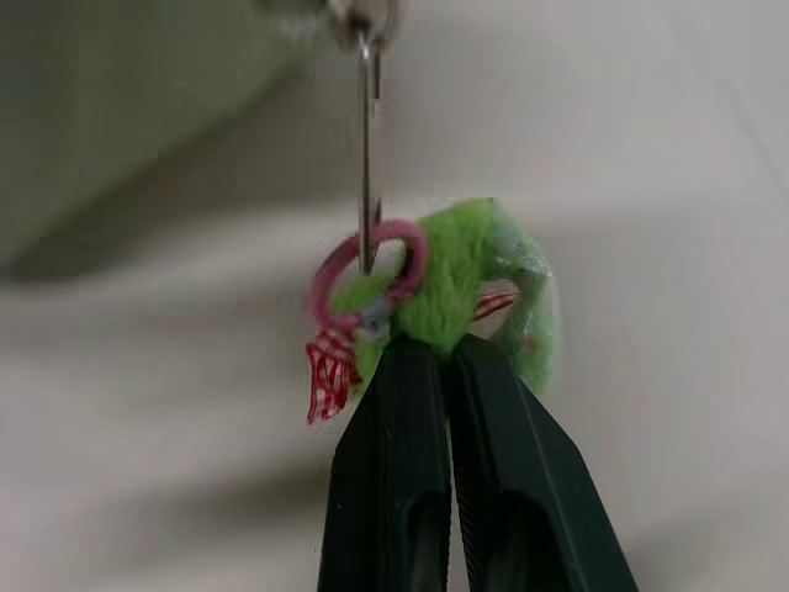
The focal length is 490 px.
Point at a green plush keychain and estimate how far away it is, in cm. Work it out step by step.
Location: (477, 253)
Endpoints: (318, 320), (554, 290)
Size in the image = √((554 - 318)² + (320 - 290)²) = 238 px
Physical size ≈ 4.5 cm
Depth = focal length × physical size / size in the image = 490 × 4.5 / 238 = 9.3 cm
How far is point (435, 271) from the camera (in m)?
0.084
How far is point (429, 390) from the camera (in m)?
0.071
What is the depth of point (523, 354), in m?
0.090
